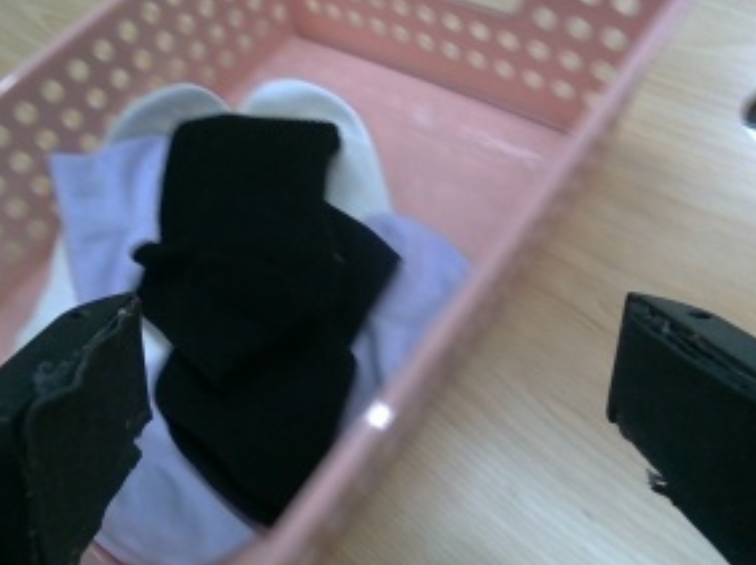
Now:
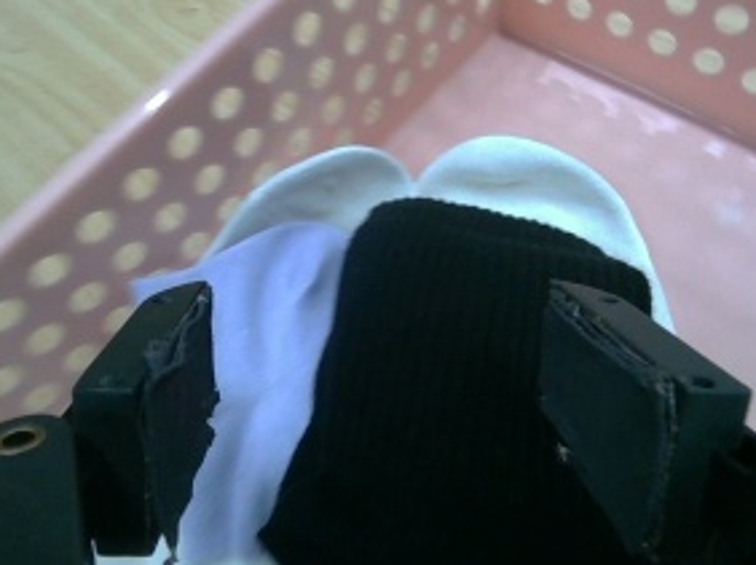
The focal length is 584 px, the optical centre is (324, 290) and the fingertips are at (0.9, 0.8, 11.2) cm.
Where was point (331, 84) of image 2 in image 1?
[174, 50]
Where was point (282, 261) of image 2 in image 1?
[148, 157]
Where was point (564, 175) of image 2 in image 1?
[321, 99]
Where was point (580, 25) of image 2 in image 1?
[356, 29]
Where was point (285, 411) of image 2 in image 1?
[147, 233]
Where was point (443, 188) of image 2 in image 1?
[247, 110]
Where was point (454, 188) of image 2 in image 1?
[254, 109]
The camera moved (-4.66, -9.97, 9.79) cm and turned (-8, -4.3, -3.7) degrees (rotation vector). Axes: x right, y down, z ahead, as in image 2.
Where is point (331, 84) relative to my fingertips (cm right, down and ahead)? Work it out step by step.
Same point in image 1: (174, 50)
Lens distortion: small
Corrected for the turn = (174, 50) rotated by (8, 4.3, 3.7) degrees = (230, -55)
Shift in y = -55 - 84 = -139 px
Pixels from centre = -55 - 290 = -345 px
Depth = (focal length * move down - pixels from centre * move ahead) / shift = (584 * (-9.97) - (-345) * 9.79) / (-139) = (-5822.48 - (-3377.55)) / (-139) = -2444.93 / (-139) = 17.6 cm
Right of the camera = (x - centre x) * depth / focal length = (331 - 324) * 17.6 / 584 = 0.2 cm
Down from the camera = (y - centre y) * depth / focal length = (84 - 290) * 17.6 / 584 = -6.2 cm
From the fingertips = (right, down, depth) - fingertips = (0.2, -6.2, 17.6) - (0.9, 0.8, 11.2) = (-0.7, -7.0, 6.4) cm
Between the fingers? no
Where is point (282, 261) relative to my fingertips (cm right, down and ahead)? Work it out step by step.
Same point in image 1: (148, 157)
Lens distortion: small
Corrected for the turn = (148, 157) rotated by (8, 4.3, 3.7) degrees = (200, 61)
Shift in y = 61 - 261 = -200 px
Pixels from centre = 61 - 290 = -229 px
Depth = (focal length * move down - pixels from centre * move ahead) / shift = (584 * (-9.97) - (-229) * 9.79) / (-200) = (-5822.48 - (-2241.91)) / (-200) = -3580.57 / (-200) = 17.9 cm
Right of the camera = (x - centre x) * depth / focal length = (282 - 324) * 17.9 / 584 = -1.3 cm
Down from the camera = (y - centre y) * depth / focal length = (261 - 290) * 17.9 / 584 = -0.9 cm
From the fingertips = (right, down, depth) - fingertips = (-1.3, -0.9, 17.9) - (0.9, 0.8, 11.2) = (-2.2, -1.7, 6.7) cm
Between the fingers? no
